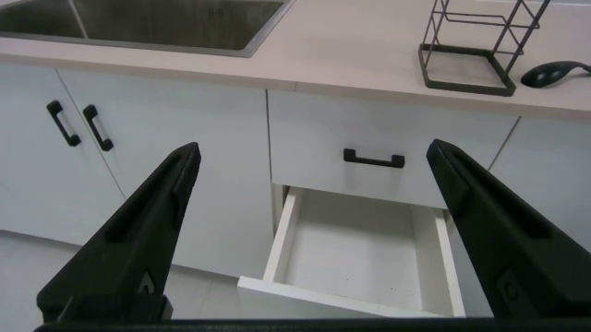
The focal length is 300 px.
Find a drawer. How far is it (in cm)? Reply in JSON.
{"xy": [360, 264], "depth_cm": 68.7}
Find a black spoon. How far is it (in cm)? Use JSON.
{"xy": [548, 73], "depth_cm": 43.6}
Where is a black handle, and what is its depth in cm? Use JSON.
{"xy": [90, 113], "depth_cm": 57.0}
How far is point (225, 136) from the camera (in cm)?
55.9
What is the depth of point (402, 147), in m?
0.506
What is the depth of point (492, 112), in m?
0.423
